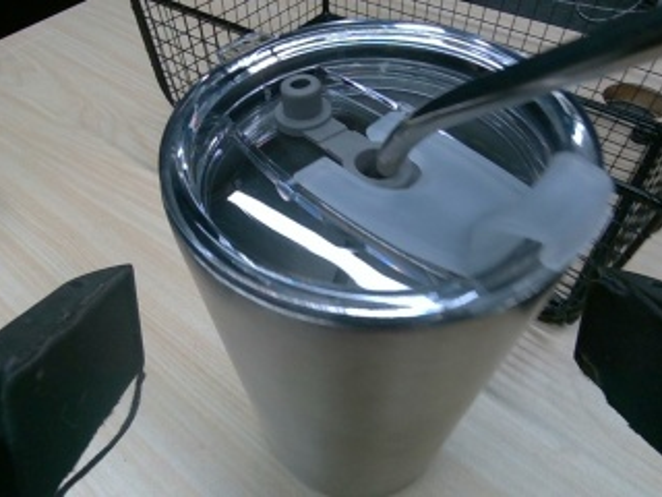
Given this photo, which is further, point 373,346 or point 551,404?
point 551,404

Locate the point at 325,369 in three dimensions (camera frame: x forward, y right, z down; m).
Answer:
(0.096, -0.001, 0.026)

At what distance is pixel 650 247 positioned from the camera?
10.89 inches

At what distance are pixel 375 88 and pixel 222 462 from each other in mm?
174

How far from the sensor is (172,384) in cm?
22.8

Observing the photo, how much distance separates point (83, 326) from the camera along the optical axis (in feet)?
0.220

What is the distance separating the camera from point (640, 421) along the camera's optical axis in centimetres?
7.5

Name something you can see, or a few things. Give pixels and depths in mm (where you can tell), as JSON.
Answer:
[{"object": "bent metal straw", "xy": [543, 56]}, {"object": "tumbler", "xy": [346, 351], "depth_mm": 88}]

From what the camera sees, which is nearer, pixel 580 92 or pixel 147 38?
pixel 147 38

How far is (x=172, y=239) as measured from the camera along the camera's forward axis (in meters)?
0.286

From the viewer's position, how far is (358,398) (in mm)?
105

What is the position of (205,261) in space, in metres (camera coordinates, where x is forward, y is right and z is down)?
(0.090, -0.025, 0.003)

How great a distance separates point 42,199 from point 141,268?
4.17 inches

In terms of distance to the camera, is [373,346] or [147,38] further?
[147,38]

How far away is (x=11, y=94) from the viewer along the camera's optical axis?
0.393 metres

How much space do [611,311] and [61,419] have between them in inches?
3.51

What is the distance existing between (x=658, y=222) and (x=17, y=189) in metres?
0.380

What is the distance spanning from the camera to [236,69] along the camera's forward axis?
12.6 centimetres
